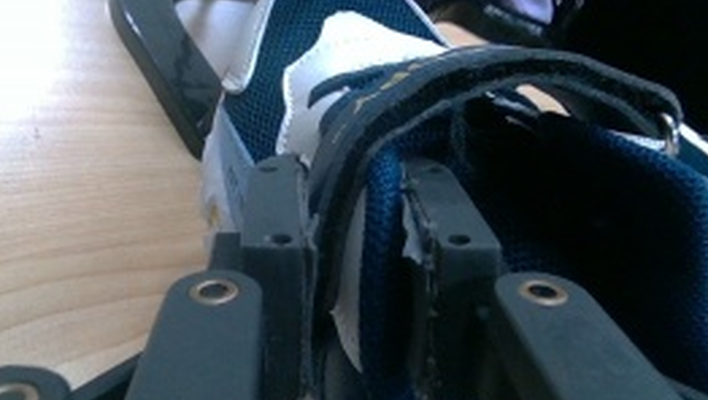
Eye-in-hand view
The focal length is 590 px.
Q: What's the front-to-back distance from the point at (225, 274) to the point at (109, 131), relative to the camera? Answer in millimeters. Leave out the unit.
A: 203
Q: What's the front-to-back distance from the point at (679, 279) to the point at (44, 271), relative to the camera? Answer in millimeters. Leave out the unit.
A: 109
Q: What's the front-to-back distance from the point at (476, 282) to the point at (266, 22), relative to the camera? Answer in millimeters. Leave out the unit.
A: 94
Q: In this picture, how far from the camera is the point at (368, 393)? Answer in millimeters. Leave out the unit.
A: 88
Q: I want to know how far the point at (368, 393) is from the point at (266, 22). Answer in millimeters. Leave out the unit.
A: 122
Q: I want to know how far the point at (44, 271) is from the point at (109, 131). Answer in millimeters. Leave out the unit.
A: 93
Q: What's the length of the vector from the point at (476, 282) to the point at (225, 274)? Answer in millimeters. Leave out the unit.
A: 34
